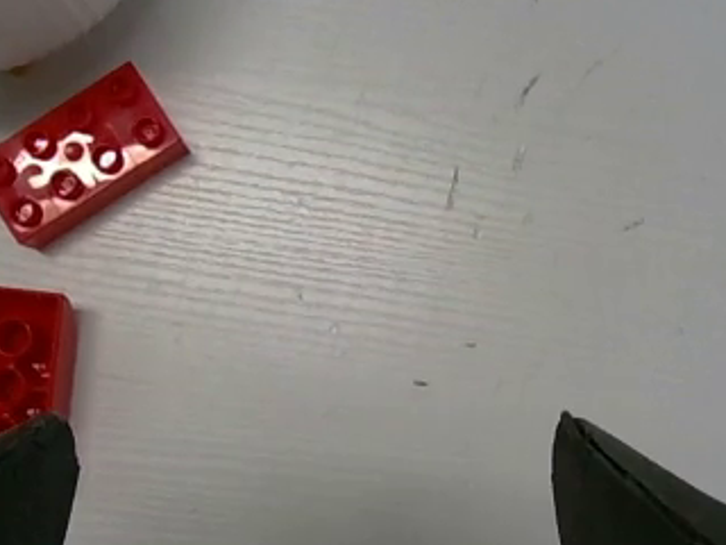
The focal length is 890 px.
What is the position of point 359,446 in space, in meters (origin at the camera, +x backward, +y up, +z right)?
(-0.305, -0.060, -0.001)

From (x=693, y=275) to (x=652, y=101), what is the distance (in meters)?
0.063

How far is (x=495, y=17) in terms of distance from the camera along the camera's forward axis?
0.319 metres

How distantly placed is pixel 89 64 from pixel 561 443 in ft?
0.764

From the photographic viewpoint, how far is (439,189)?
313 millimetres

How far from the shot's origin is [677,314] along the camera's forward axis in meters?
0.312

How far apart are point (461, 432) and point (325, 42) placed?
0.144 metres

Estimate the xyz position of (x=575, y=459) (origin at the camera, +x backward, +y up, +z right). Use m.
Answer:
(-0.137, -0.029, 0.033)

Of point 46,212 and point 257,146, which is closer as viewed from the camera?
point 46,212

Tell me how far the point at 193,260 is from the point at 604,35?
6.47 inches

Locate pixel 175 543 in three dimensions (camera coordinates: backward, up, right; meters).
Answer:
(-0.300, -0.094, -0.065)

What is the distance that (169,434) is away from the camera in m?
0.303

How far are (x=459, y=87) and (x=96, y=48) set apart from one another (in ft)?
0.417

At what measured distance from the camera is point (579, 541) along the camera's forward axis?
132mm

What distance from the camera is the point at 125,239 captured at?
308 mm

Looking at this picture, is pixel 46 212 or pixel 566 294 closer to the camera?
pixel 46 212

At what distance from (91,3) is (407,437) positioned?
17.1 cm

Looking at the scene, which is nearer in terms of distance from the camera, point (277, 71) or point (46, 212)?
point (46, 212)

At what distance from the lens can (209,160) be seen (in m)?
0.312

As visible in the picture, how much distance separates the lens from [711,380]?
0.311 meters

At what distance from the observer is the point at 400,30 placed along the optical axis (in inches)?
12.51
